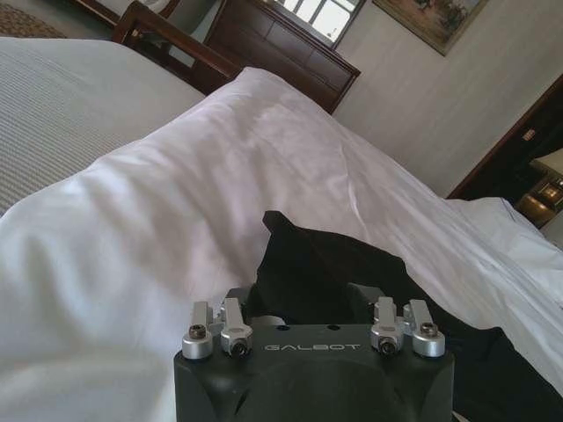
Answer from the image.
The difference in camera distance, the point at 224,243 minus the point at 117,228, is 0.07 meters.
Checking the point at 539,53 against the point at 430,279, the farther from the camera turns out to be the point at 539,53.
Subtracting the depth of the point at 201,72 from that of the point at 533,141 gives 0.46 meters.
Relative to the camera, the point at 217,27 sits at a depth of 2.59 meters.
